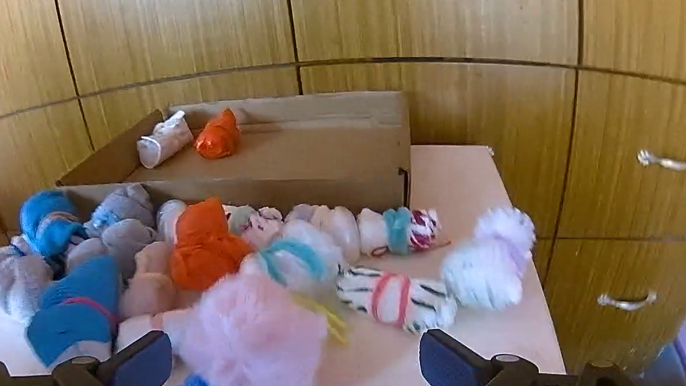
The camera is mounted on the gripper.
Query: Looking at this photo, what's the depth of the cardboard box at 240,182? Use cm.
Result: About 32.1 cm.
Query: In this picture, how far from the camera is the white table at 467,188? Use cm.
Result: About 37.2 cm.
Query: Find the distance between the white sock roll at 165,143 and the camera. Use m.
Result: About 0.486 m.
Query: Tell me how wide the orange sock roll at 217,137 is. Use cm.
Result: About 5.6 cm.
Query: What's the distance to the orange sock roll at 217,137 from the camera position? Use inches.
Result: About 18.6 in.
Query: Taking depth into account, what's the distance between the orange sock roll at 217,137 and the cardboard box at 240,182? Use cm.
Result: About 17.1 cm.
